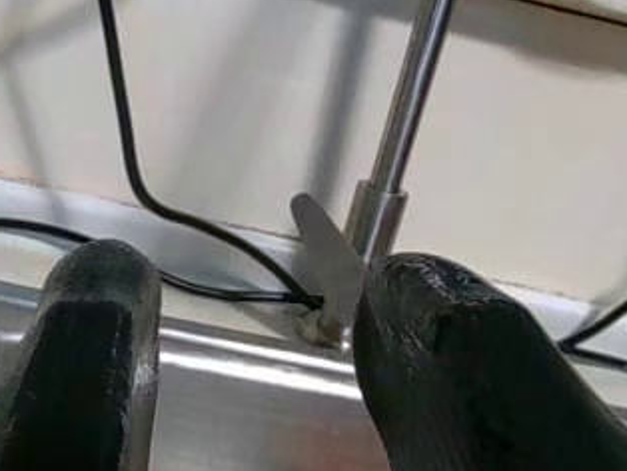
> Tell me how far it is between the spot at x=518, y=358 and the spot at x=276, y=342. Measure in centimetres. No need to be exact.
35cm
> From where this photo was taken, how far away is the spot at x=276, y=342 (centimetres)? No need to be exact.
42cm
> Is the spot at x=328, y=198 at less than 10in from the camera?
no
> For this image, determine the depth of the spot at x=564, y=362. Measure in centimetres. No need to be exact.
8cm
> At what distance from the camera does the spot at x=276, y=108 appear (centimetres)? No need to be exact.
47cm
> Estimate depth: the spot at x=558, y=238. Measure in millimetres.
516mm
